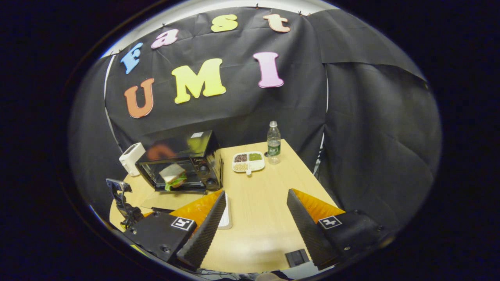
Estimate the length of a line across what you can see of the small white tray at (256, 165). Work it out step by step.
Real span ≈ 15.9 cm
Opposite edges: (232, 163), (264, 163)
Span in the image = 264 - 232 = 32 px
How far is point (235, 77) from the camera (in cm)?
65.4
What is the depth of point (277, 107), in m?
0.754
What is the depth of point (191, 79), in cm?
63.2
